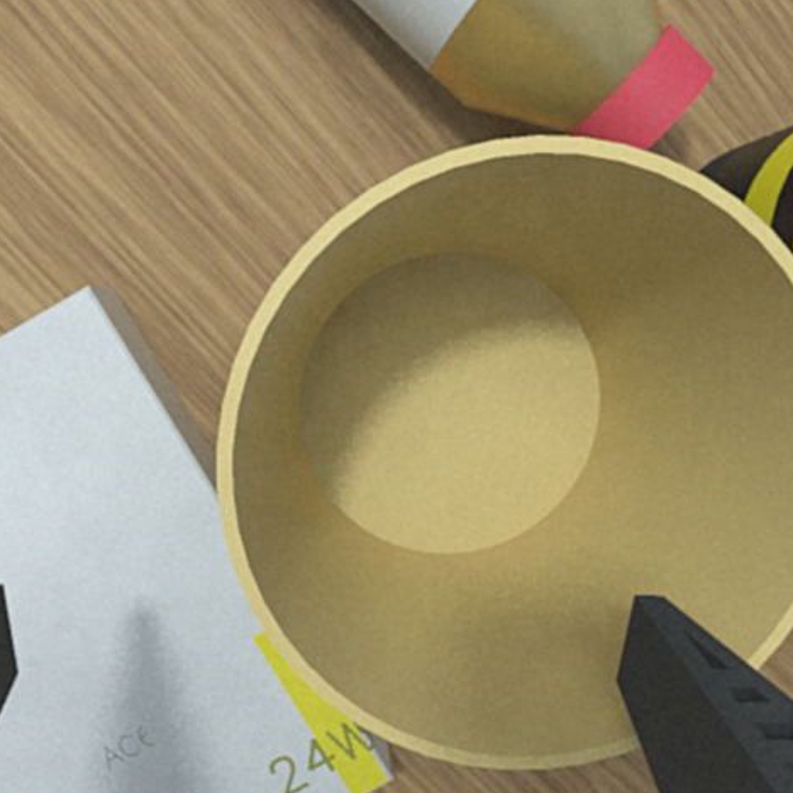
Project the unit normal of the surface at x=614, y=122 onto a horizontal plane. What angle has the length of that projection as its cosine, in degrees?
~45 degrees
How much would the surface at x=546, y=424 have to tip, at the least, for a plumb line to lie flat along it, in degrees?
~90 degrees
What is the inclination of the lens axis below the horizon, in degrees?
~82 degrees
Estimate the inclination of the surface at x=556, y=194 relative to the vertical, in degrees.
~5 degrees
